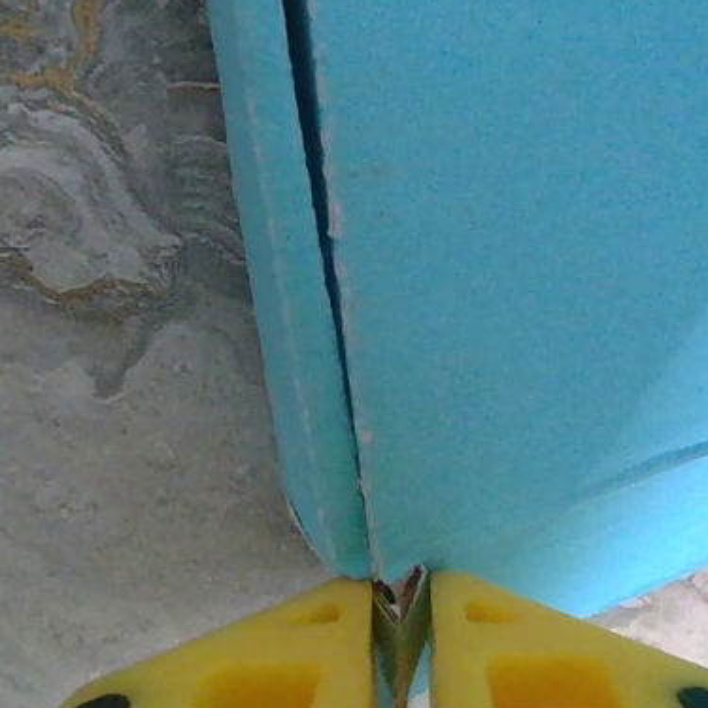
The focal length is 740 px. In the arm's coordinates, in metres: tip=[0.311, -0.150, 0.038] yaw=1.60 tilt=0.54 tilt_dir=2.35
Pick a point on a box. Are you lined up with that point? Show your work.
Box: pixel (625, 225)
Where the gripper would land: (332, 550)
Gap right in the image: about 0.030 m
Gap up in the image: about 0.049 m
Image right, in the arm's axes = (cos(yaw), sin(yaw)) = (cos(1.60), sin(1.60)) = (-0.029, 1.000)
Image up, in the arm's axes = (-sin(yaw), cos(yaw)) = (-1.000, -0.029)
Move = gap right * image right + gap up * image up = 0.030 * (-0.029, 1.000) + 0.049 * (-1.000, -0.029) = (-0.050, 0.029) m
Target = tip + move = (0.311, -0.150) + (-0.050, 0.029) = (0.261, -0.121) m
Distance to move = sqrt((-0.050)^2 + 0.029^2) = 0.058 m
Lined up (within 0.02 m)? 0.058 >= 0.02, so no
